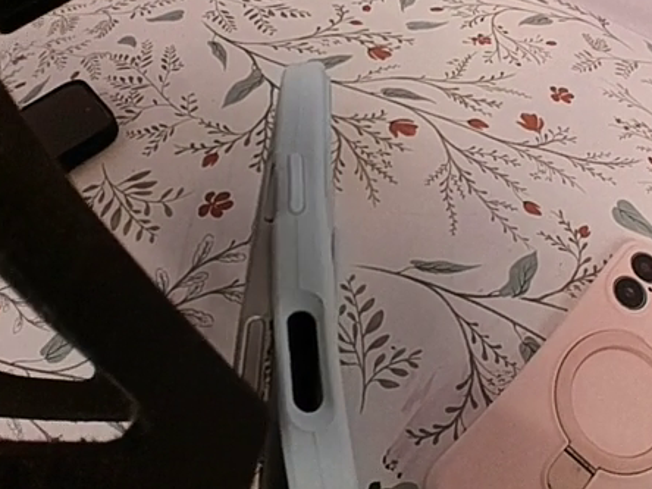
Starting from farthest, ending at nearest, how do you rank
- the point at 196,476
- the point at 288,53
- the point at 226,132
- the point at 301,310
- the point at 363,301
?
1. the point at 288,53
2. the point at 226,132
3. the point at 363,301
4. the point at 301,310
5. the point at 196,476

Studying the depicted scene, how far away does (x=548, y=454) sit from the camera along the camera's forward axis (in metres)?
0.147

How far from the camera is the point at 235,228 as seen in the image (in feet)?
0.737

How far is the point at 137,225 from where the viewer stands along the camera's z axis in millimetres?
229

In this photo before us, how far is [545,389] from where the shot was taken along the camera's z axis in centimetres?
16.1

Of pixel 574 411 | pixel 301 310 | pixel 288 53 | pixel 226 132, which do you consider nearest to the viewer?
pixel 301 310

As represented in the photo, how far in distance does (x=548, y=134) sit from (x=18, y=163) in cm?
26.7

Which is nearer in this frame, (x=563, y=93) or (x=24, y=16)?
(x=24, y=16)

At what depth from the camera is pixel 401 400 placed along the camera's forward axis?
0.574 ft

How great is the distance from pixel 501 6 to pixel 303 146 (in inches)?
12.09

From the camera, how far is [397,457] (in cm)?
16.2

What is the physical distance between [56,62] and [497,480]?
0.387 meters

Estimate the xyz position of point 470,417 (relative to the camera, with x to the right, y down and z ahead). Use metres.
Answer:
(0.052, 0.063, 0.169)

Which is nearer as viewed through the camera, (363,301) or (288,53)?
(363,301)

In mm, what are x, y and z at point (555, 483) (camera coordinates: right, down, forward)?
(76, 79, 141)

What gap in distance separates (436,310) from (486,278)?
2.7cm

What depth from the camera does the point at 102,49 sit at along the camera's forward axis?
1.087 ft

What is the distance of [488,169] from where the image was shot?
9.41 inches

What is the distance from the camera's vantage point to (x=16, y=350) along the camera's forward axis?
0.192m

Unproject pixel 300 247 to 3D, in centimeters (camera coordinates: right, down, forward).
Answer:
(-0.5, 0.1, 10.0)

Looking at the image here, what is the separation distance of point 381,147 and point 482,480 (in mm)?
166

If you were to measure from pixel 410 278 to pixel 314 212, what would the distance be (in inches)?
4.26

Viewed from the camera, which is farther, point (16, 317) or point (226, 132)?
point (226, 132)
